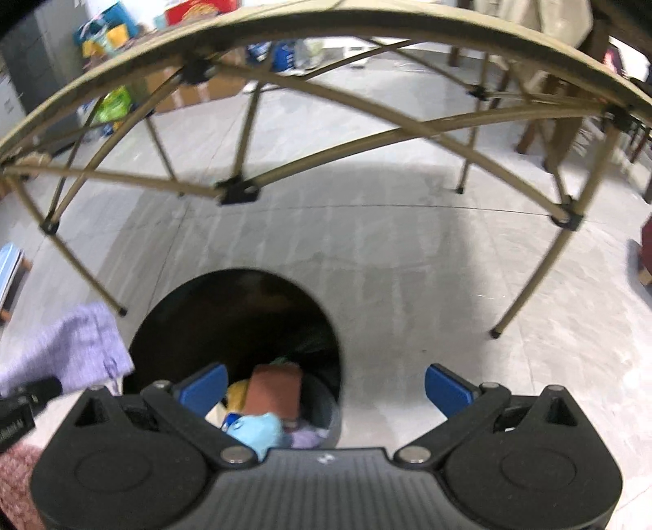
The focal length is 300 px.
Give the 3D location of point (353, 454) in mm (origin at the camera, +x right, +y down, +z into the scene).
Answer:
(5, 33, 56)

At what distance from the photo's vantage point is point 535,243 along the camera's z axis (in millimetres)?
651

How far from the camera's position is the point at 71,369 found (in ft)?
0.56

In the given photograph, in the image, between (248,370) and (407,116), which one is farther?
(248,370)

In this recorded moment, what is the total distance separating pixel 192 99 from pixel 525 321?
180.0 cm

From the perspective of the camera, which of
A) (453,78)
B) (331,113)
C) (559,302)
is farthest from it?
(331,113)

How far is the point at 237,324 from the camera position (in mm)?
381

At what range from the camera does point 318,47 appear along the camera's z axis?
1.45 meters

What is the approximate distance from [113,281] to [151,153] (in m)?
0.72

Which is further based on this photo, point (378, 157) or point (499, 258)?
point (378, 157)

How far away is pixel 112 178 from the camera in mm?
281

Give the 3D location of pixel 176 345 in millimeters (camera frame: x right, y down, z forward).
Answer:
(-182, 62, 330)

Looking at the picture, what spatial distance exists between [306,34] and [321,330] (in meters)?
0.26

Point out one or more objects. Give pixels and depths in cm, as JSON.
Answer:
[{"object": "grey tiled floor", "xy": [407, 293], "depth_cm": 59.9}, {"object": "light blue wad", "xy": [258, 431], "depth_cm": 31.9}, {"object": "brown block", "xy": [275, 391], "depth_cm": 40.0}, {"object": "bin", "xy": [196, 317], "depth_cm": 33.5}]

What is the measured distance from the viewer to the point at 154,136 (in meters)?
0.65

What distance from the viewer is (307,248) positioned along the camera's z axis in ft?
2.23

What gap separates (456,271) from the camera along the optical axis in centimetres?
62.1

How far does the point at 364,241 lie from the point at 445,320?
0.26m
